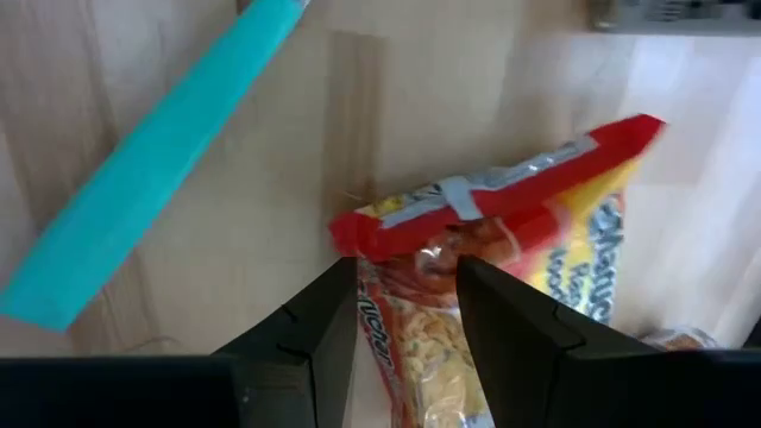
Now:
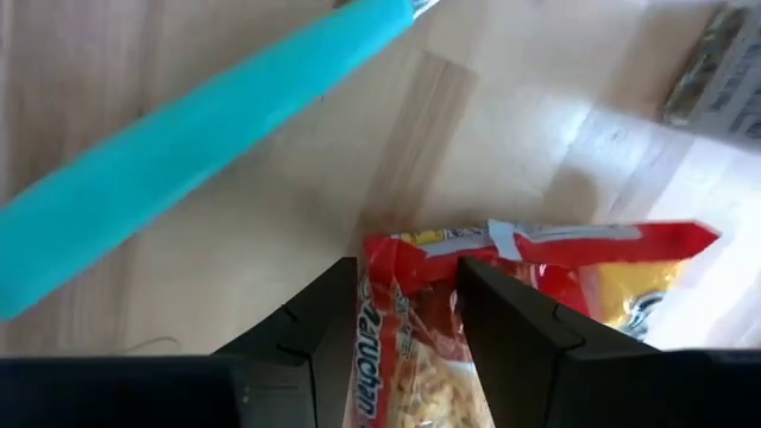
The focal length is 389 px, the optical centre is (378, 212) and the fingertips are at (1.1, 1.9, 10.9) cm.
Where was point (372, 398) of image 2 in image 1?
[387, 352]
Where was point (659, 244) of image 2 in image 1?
[613, 148]
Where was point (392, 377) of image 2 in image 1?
[393, 330]
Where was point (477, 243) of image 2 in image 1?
[437, 204]
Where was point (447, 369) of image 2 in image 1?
[434, 312]
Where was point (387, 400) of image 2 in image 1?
[396, 350]
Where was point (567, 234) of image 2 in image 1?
[523, 173]
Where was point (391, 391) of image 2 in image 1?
[396, 342]
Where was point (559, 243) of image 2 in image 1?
[517, 184]
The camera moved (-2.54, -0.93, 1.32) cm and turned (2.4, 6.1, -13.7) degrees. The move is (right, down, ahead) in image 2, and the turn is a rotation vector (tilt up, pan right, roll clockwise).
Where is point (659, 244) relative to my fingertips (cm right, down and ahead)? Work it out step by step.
Match in image 1: (613, 148)
Lens distortion: small
With the camera's turn undone = (613, 148) rotated by (-2.4, -6.1, 13.7) degrees = (565, 217)
Disparity in x = 565 - 659 = -94 px
Pixels from centre = 565 - 378 = 187 px
Depth = (focal length * move right - pixels from centre * move ahead) / disparity = (389 * (-2.54) - 187 * 1.32) / (-94) = (-988.06 - 246.84) / (-94) = -1234.9 / (-94) = 13.1 cm
Right of the camera ≈ 9.6 cm
Down from the camera ≈ 1.1 cm
From the fingertips = (right, down, depth) - fingertips = (9.6, 1.1, 13.1) - (1.1, 1.9, 10.9) = (8.5, -0.8, 2.2) cm
If I closed now, would that point be between the fingertips? no
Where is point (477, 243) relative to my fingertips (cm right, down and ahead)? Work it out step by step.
Match in image 1: (437, 204)
Lens distortion: small
With the camera's turn undone = (437, 204) rotated by (-2.4, -6.1, 13.7) degrees = (394, 229)
Disparity in x = 394 - 477 = -83 px
Pixels from centre = 394 - 378 = 16 px
Depth = (focal length * move right - pixels from centre * move ahead) / disparity = (389 * (-2.54) - 16 * 1.32) / (-83) = (-988.06 - 21.12) / (-83) = -1009.18 / (-83) = 12.2 cm
Right of the camera = (x - centre x) * depth / focal length = (477 - 378) * 12.2 / 389 = 3.1 cm
Down from the camera = (y - centre y) * depth / focal length = (243 - 212) * 12.2 / 389 = 1.0 cm
From the fingertips = (right, down, depth) - fingertips = (3.1, 1.0, 12.2) - (1.1, 1.9, 10.9) = (2.0, -0.9, 1.3) cm
If I closed now, would that point be between the fingertips? no
